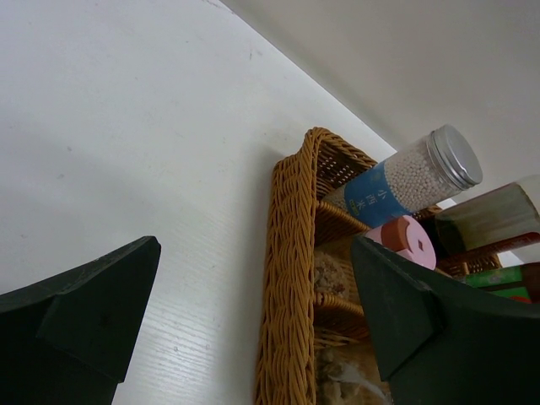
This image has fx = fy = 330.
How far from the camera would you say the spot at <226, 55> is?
Around 0.409m
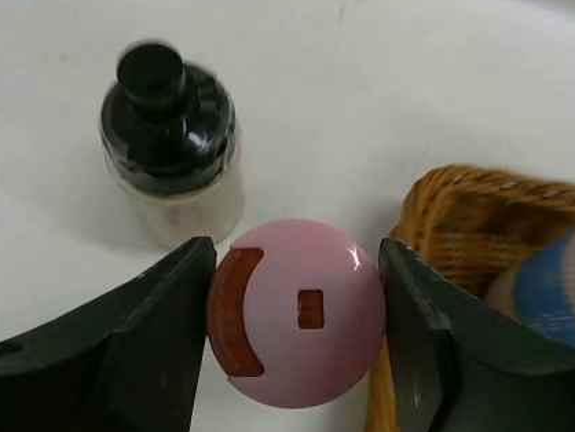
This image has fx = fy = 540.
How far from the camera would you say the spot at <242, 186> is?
Around 0.315m
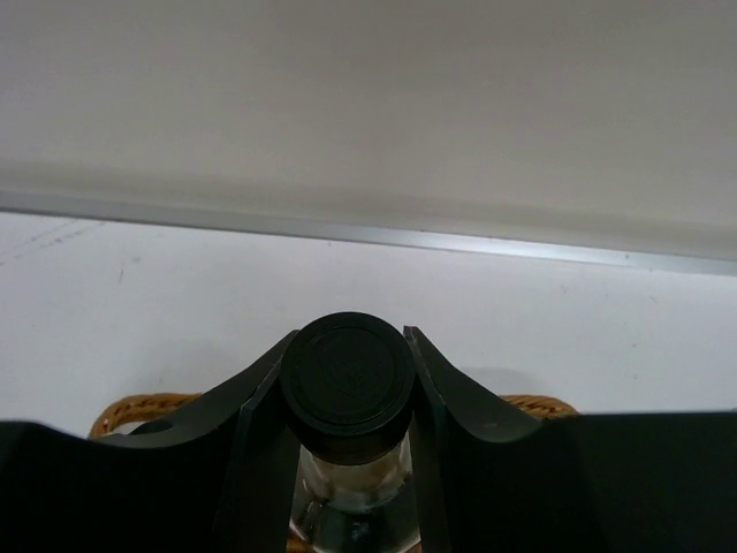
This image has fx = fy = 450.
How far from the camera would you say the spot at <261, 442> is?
Around 0.086m
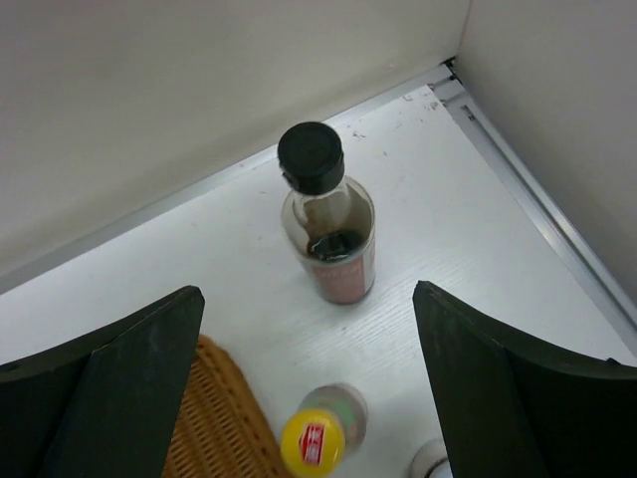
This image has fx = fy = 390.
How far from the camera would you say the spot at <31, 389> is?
Around 0.063m
